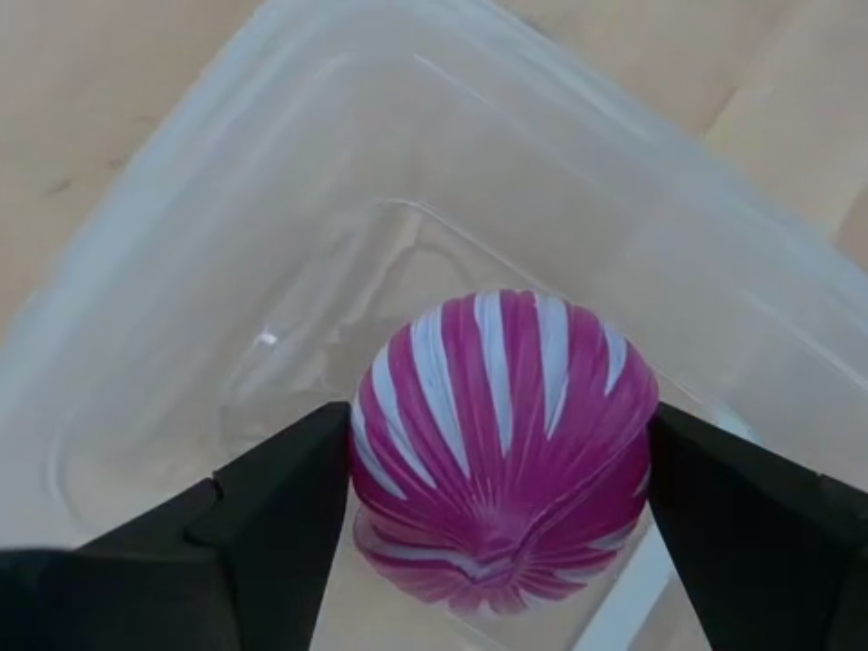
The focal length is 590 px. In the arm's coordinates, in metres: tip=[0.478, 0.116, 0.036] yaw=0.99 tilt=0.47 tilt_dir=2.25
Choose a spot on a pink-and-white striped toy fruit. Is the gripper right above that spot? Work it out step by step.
Pink-and-white striped toy fruit: at (505, 398)
Spot straight below the gripper: (501, 432)
Gap right in the picture ≈ -0.004 m
Gap up in the picture ≈ 0.007 m
Picture right, in the arm's axes = (cos(yaw), sin(yaw)) = (cos(0.99), sin(0.99)) = (0.549, 0.836)
Picture up, in the arm's axes = (-sin(yaw), cos(yaw)) = (-0.836, 0.549)
Move = gap right · picture right + gap up · picture up = -0.004 · (0.549, 0.836) + 0.007 · (-0.836, 0.549) = (-0.008, 0.000) m
Goal = tip + move = (0.478, 0.116) + (-0.008, 0.000) = (0.470, 0.116) m
Distance to move = √((-0.008)² + 0.000²) = 0.008 m
Lined up (within 0.02 m)? 0.008 < 0.02, so yes
